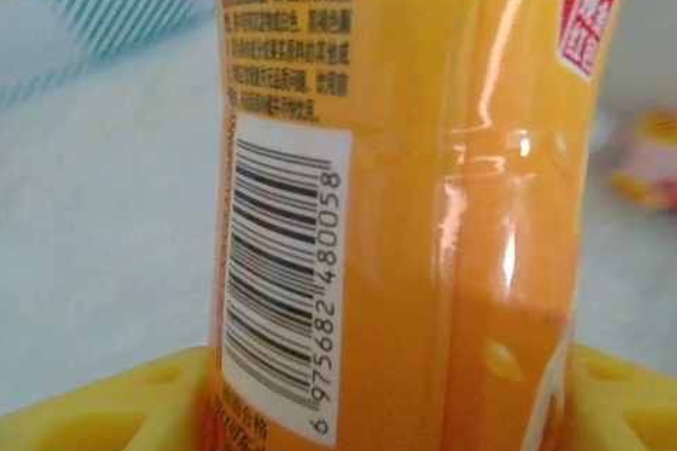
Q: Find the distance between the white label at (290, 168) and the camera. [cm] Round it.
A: Approx. 6 centimeters
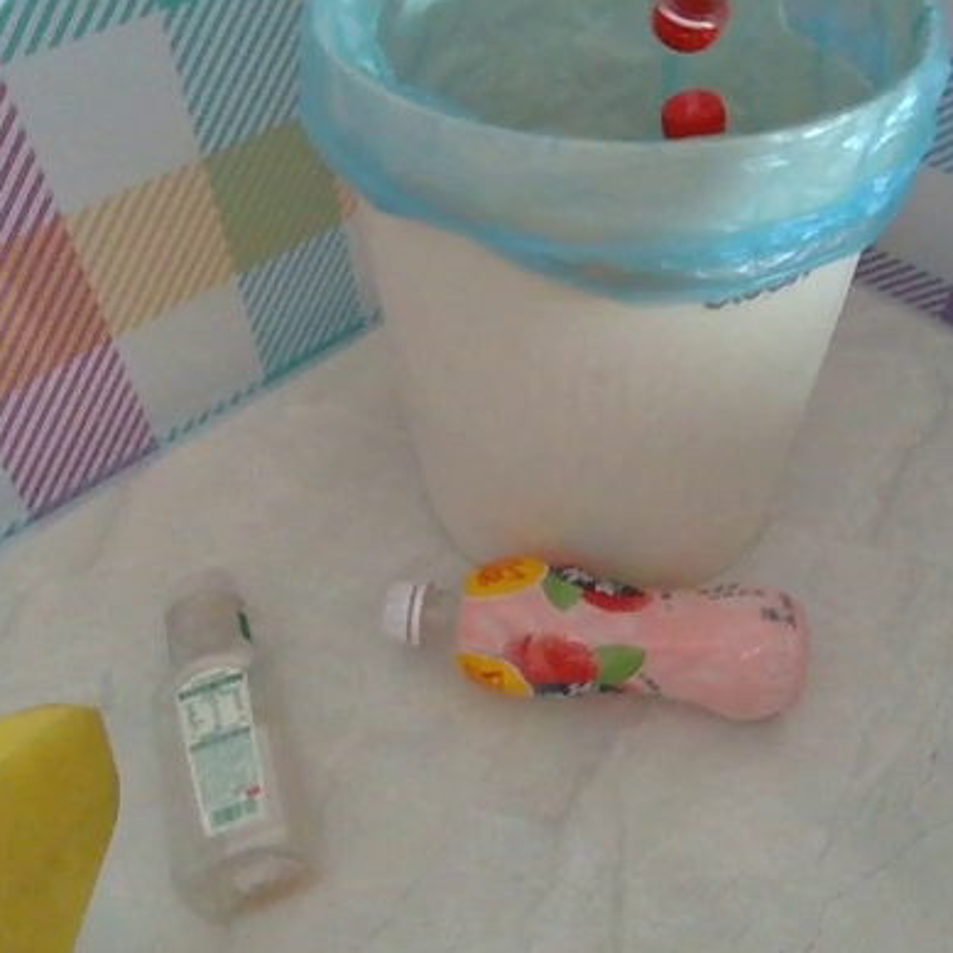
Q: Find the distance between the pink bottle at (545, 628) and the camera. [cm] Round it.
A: Approx. 46 centimeters
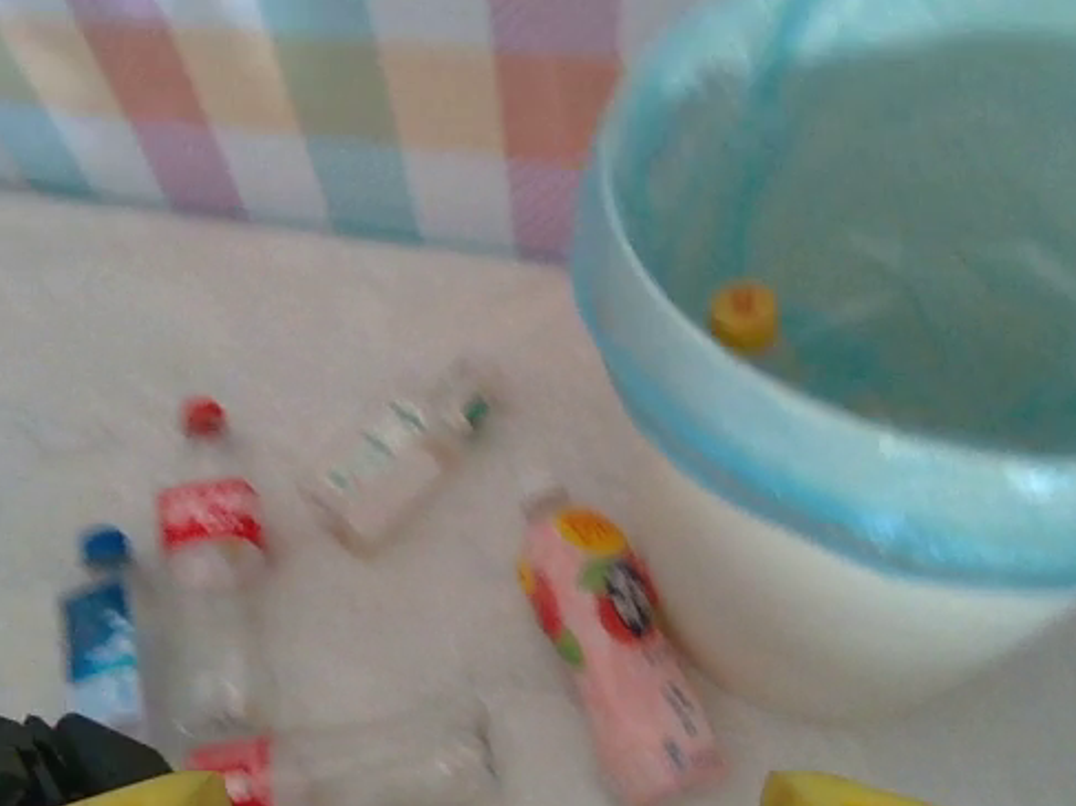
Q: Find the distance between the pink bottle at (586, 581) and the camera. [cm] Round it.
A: Approx. 48 centimeters
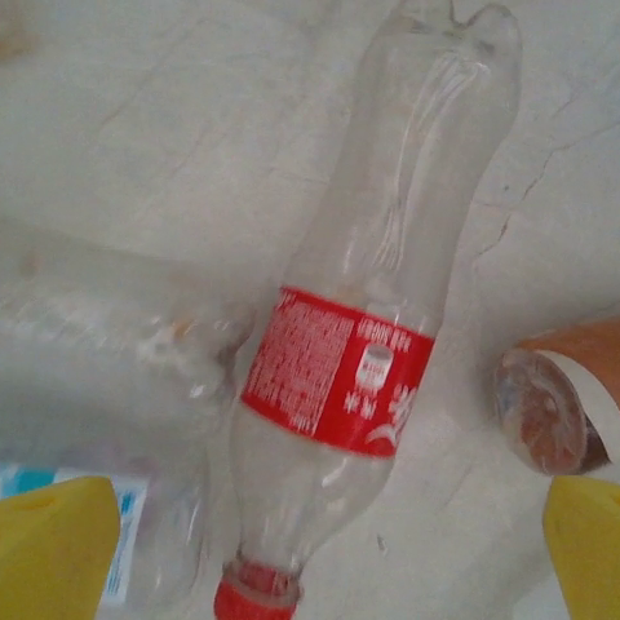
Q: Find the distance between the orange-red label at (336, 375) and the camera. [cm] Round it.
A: Approx. 16 centimeters
